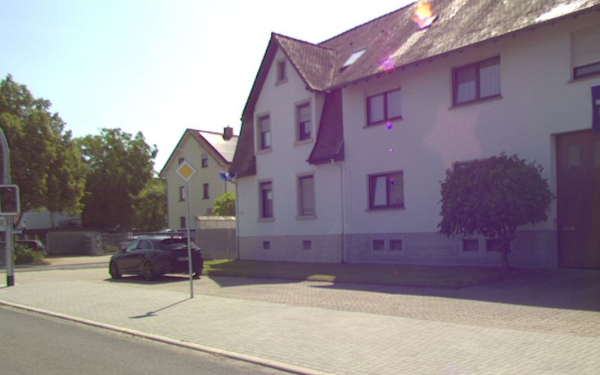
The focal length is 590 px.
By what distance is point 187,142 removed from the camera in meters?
57.7

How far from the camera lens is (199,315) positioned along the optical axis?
12.2 meters

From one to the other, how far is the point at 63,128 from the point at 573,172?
39.6m

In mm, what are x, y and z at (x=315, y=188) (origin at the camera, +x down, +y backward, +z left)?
(24, -24400, -700)

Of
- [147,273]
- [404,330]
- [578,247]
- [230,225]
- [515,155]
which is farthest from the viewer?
[230,225]

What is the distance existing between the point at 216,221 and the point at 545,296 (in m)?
28.8

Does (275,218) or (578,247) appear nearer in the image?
(578,247)

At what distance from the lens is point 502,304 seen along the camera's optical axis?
11242 mm

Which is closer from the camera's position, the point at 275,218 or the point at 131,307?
the point at 131,307

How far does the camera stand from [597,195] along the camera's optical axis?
14.5 metres

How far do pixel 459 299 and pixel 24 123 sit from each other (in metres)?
39.6

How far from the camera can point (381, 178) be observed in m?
21.2

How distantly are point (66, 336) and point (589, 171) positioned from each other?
1268cm

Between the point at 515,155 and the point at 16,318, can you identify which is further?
the point at 515,155

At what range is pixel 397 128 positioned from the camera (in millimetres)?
20433

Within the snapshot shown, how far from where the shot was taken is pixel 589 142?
1476 centimetres

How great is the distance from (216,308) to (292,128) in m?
14.0

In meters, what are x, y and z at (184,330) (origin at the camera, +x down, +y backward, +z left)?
(2.44, -10.56, 2.00)

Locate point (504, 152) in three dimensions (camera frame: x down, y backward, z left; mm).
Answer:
(-1011, -16606, -5983)

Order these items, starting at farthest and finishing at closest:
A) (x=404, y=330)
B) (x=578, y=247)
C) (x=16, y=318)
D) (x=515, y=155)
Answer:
(x=515, y=155)
(x=578, y=247)
(x=16, y=318)
(x=404, y=330)

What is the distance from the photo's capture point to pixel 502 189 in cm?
1362

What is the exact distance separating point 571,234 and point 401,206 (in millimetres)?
6875

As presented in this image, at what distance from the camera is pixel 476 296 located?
12641 millimetres
